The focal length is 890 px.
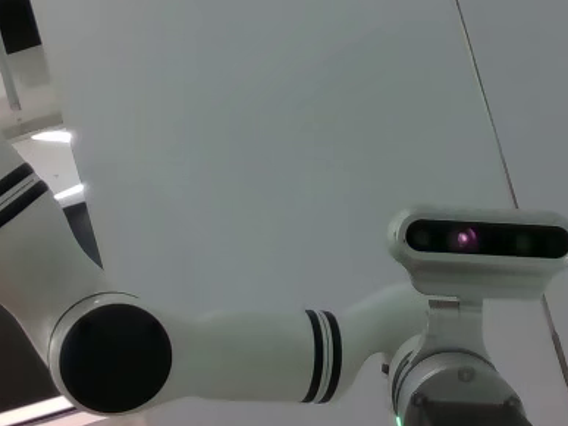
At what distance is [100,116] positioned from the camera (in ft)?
2.90

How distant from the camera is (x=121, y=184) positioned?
0.88 metres

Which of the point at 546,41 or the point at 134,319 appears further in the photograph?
the point at 546,41

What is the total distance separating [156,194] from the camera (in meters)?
0.87

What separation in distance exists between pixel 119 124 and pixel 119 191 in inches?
2.62

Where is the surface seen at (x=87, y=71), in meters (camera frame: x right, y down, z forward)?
(-0.195, -0.141, 0.887)

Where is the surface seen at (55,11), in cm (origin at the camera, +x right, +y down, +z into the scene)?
(-22.8, -20.1, 89.3)

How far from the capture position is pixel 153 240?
87.5cm

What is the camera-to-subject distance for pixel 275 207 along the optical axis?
845mm

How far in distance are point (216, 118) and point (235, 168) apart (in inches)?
2.04

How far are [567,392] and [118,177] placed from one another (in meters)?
0.47

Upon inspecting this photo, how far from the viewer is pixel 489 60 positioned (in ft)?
2.60

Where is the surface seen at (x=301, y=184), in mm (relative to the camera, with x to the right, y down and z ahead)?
(17, -27, 839)

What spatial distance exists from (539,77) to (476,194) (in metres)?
0.12

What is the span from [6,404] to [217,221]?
172.03 inches

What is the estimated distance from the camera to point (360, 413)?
81.2cm

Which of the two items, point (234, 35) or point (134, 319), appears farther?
point (234, 35)

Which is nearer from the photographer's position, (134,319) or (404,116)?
(134,319)

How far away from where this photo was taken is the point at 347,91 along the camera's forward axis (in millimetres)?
824

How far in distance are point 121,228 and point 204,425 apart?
0.677ft

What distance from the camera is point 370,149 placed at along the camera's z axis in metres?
0.82
